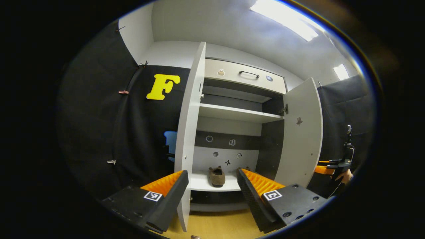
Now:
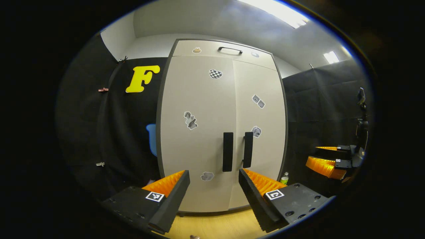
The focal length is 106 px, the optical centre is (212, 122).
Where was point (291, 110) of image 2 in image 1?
hidden
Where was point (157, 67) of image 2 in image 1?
[178, 77]
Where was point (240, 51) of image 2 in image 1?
[257, 76]
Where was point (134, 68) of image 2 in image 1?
[155, 75]
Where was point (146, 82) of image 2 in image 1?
[166, 91]
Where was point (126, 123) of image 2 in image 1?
[144, 127]
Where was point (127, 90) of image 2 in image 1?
[147, 96]
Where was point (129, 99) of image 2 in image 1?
[149, 105]
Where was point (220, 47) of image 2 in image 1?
[241, 71]
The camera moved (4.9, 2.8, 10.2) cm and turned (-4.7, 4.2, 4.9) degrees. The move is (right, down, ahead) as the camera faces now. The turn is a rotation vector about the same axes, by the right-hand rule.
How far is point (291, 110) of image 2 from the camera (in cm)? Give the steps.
In image 1: hidden, so can't triangulate
Depth ~ 101.0 cm
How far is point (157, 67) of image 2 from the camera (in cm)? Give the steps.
In image 1: (178, 77)
Lens distortion: too large to triangulate
Depth ~ 75.7 cm
